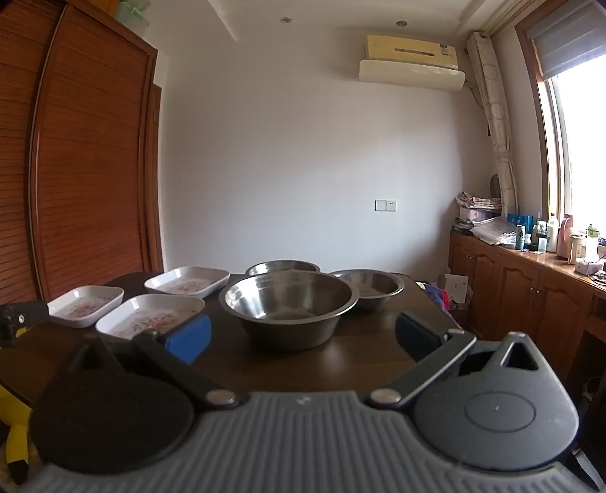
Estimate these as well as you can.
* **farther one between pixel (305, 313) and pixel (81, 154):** pixel (81, 154)
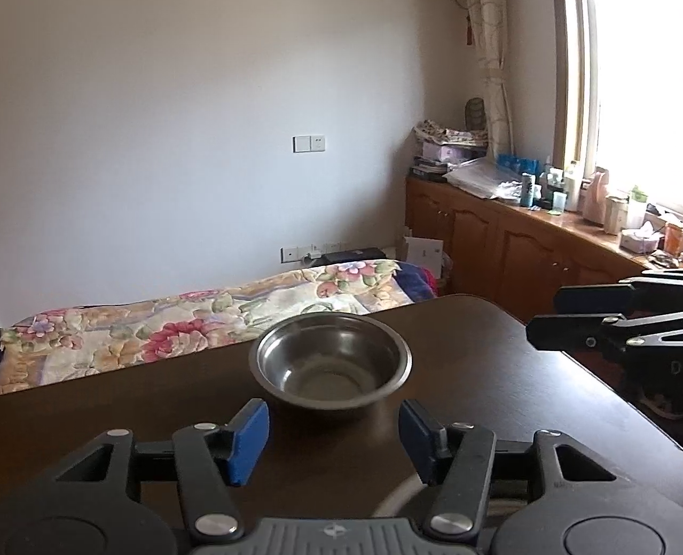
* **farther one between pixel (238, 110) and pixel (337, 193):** pixel (337, 193)
